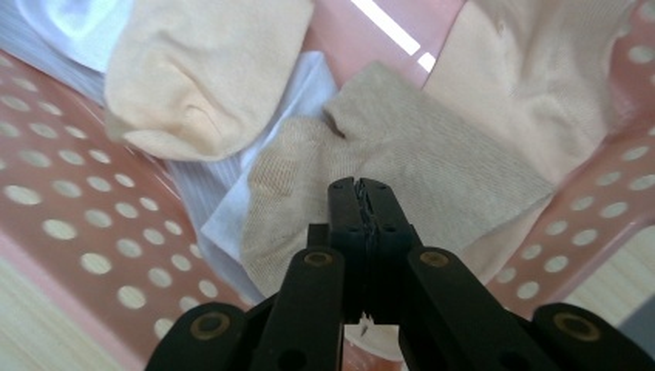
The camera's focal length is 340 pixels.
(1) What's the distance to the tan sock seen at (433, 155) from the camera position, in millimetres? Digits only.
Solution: 141
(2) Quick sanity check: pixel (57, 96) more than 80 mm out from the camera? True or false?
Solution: true
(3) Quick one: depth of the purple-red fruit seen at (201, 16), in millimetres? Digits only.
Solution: not in frame
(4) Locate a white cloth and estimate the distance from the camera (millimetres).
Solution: (224, 209), 133 mm
